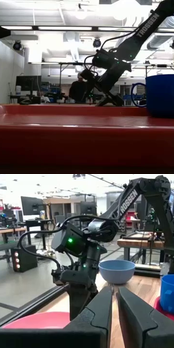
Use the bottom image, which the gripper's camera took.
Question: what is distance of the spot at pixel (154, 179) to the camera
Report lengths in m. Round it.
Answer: 0.5

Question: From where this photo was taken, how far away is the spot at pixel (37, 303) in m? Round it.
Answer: 0.5

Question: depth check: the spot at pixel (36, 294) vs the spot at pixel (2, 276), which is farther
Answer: spot at pixel (2, 276)

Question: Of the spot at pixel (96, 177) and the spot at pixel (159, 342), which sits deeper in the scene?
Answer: spot at pixel (96, 177)

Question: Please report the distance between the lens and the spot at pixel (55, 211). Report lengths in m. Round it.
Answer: 5.3

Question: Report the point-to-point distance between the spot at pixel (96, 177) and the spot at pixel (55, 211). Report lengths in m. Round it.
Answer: 1.6

